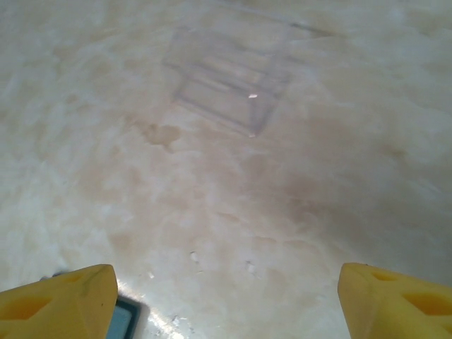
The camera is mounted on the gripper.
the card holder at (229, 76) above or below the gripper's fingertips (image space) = above
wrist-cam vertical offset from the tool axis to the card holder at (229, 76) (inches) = up: 1.4
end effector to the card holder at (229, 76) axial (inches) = 9.4
